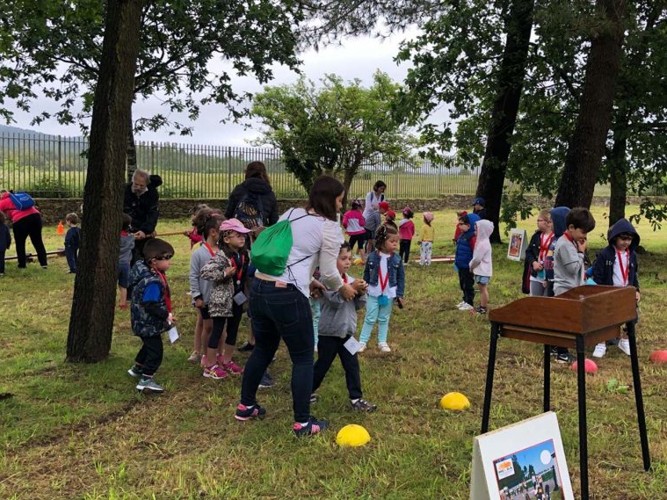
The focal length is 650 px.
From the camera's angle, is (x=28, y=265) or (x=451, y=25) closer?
(x=28, y=265)

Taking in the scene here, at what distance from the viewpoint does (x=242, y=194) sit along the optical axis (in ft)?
22.4

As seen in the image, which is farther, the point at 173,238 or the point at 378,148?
the point at 378,148

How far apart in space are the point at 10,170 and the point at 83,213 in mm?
15384

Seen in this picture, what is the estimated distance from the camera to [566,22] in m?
9.93

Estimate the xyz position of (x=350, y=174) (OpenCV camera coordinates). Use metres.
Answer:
(0.80, -3.64, 31.23)

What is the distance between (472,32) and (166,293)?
39.9 feet

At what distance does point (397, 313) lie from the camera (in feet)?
29.3

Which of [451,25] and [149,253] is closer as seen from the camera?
[149,253]

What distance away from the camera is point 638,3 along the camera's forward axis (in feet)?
44.3

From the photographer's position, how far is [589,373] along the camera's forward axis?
6056 mm

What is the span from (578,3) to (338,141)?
69.4 ft

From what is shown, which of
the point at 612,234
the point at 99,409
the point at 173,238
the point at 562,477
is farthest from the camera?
the point at 173,238

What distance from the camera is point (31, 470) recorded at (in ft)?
12.7

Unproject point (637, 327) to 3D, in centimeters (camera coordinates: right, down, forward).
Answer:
(381, 97, 814)

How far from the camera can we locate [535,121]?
53.0 ft

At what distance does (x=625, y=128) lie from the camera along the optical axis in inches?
585

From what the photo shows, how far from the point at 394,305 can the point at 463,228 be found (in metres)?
1.71

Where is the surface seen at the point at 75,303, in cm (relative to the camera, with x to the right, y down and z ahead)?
(-235, 49, 590)

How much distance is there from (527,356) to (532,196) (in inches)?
1112

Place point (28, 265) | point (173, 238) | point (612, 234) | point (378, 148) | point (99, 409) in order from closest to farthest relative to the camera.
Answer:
1. point (99, 409)
2. point (612, 234)
3. point (28, 265)
4. point (173, 238)
5. point (378, 148)

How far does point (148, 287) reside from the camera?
197 inches

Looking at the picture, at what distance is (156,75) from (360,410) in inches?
542
